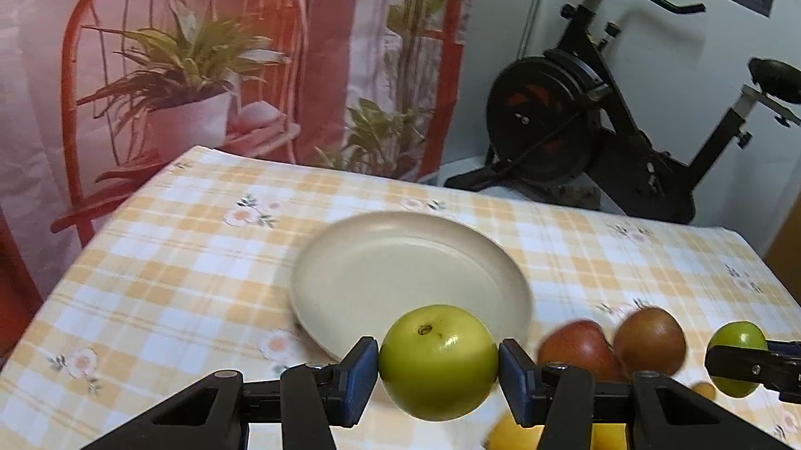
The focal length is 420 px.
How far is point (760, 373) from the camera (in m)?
0.17
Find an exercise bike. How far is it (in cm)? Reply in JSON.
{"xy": [548, 101], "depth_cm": 133.6}
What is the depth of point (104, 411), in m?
0.20
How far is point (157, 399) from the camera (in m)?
0.23
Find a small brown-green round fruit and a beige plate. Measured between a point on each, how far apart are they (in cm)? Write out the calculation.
Small brown-green round fruit: at (437, 354), depth ≈ 13.7 cm
Beige plate: at (368, 269), depth ≈ 36.3 cm
Difference in the image plane ≈ 6.2 cm
Depth difference = 36.3 - 13.7 = 22.6 cm
Distance = sqrt(difference in the image plane^2 + depth difference^2) = sqrt(6.2^2 + 22.6^2) = 23.4 cm
